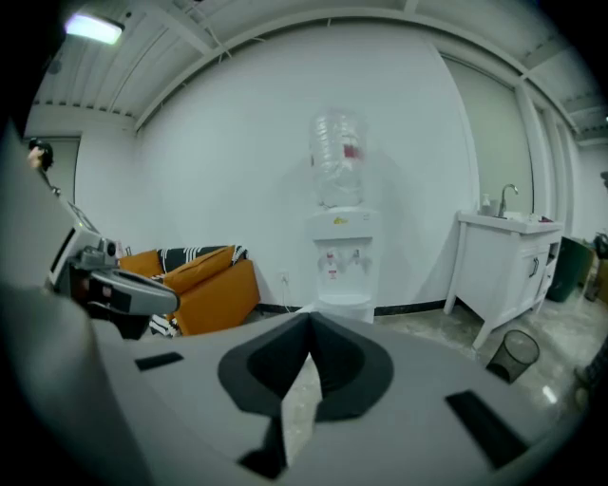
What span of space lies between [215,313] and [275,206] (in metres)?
0.798

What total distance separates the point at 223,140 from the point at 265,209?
0.730m

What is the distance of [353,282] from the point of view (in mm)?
628

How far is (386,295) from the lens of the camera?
973 mm

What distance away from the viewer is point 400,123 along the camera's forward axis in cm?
68.7

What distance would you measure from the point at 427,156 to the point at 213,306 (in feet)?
5.341

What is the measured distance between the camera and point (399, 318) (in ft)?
3.093

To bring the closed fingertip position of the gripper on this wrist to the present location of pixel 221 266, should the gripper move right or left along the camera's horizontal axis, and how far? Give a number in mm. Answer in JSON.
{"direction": "left", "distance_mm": 554}

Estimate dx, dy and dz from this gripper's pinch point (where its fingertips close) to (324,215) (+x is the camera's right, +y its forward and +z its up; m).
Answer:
(0.071, 0.456, 0.155)

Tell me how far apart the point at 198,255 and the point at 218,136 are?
1114 millimetres

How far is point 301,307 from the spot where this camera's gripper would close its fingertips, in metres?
1.147

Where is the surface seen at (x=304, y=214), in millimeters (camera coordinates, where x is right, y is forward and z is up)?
(-26, 960, 187)

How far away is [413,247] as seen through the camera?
2.806 ft

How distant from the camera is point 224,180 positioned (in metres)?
1.031

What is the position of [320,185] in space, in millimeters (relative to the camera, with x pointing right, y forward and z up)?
(56, 620, 253)

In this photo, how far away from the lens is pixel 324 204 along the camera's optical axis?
0.640m

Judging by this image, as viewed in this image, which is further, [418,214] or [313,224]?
[418,214]

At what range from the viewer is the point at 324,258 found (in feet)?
2.077

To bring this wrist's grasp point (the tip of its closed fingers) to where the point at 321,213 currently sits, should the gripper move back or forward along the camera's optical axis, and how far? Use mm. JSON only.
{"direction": "forward", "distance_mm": 470}

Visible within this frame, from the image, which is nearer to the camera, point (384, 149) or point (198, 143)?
point (384, 149)

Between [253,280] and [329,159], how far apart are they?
1037mm

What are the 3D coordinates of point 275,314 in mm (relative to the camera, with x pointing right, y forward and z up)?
(-293, 1204, -664)

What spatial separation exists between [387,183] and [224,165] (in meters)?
1.230

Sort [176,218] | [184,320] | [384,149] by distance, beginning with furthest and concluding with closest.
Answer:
[176,218], [384,149], [184,320]

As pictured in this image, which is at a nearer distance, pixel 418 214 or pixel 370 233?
pixel 370 233

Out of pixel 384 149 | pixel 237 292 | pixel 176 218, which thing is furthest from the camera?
pixel 176 218

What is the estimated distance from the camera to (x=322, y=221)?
0.568 m
